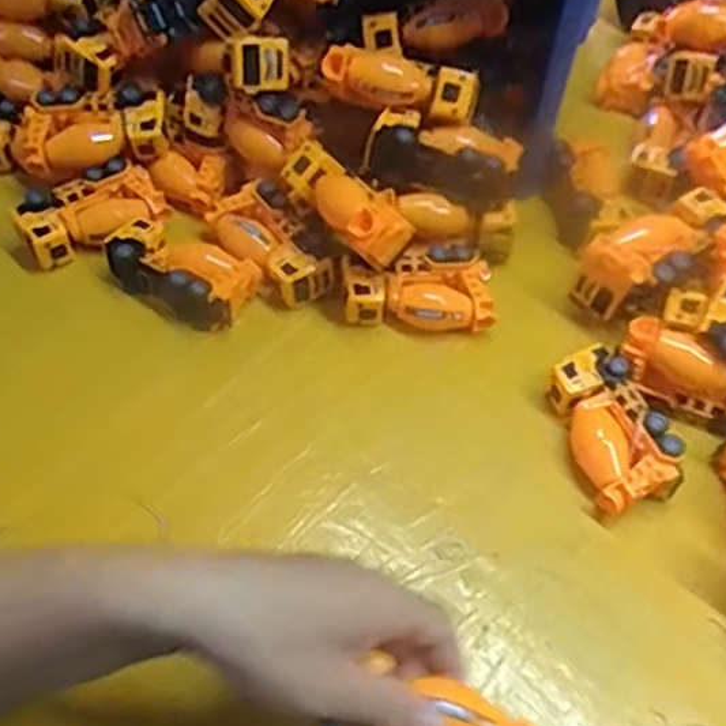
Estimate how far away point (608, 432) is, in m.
0.510
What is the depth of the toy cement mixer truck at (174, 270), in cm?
59.0
